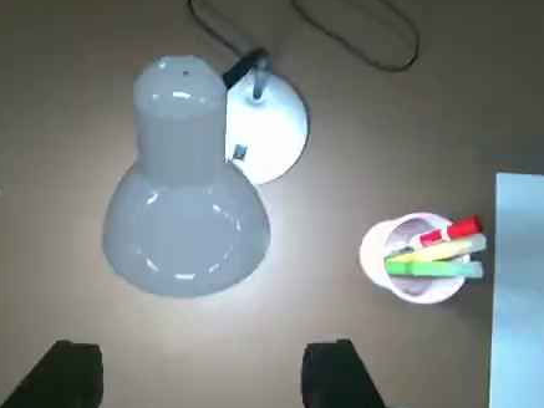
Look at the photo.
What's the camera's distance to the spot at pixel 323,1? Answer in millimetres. 601 millimetres
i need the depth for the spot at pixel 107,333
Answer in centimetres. 55.7 centimetres
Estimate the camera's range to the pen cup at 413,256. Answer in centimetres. 51.8 centimetres
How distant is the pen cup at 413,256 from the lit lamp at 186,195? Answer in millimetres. 322 millimetres
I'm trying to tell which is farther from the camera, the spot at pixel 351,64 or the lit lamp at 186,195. The spot at pixel 351,64
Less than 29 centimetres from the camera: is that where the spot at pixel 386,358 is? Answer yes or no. No
